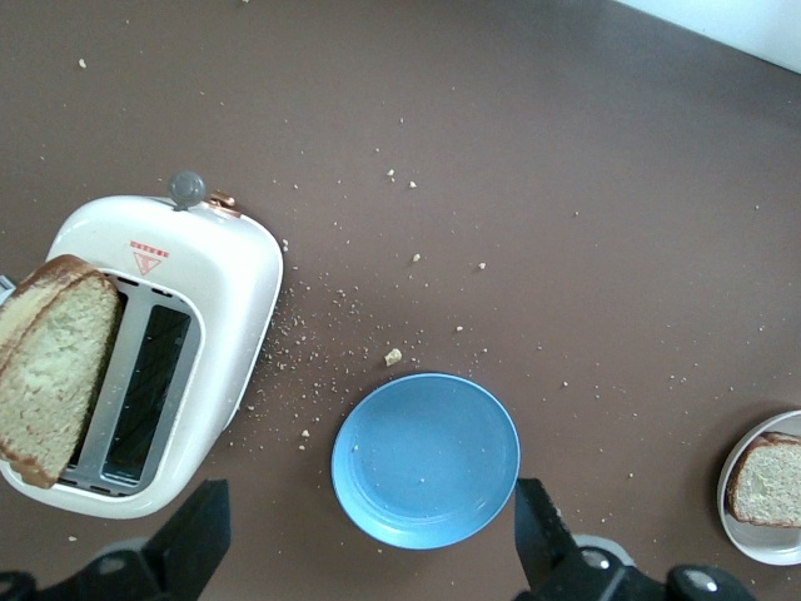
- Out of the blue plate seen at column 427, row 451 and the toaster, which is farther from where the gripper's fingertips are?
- the blue plate
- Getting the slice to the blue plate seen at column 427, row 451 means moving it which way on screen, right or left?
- right
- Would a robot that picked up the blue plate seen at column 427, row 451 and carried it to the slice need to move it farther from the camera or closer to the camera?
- closer
